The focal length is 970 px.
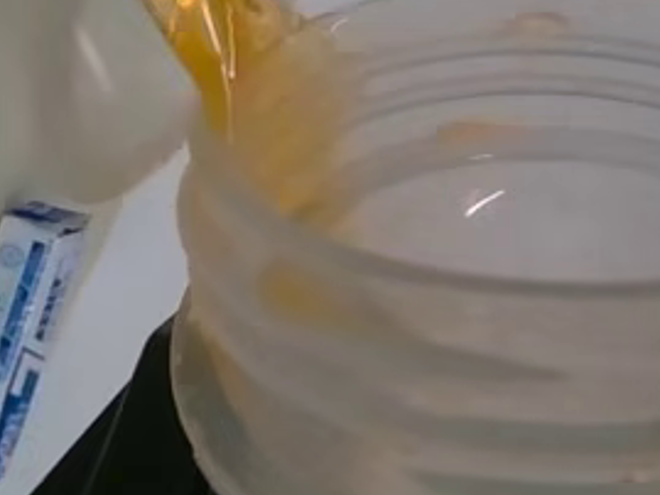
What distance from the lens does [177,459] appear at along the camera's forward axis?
0.07 metres

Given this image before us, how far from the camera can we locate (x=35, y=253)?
50.0 centimetres

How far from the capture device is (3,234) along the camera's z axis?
1.627 feet

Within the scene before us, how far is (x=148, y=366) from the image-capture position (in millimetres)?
76
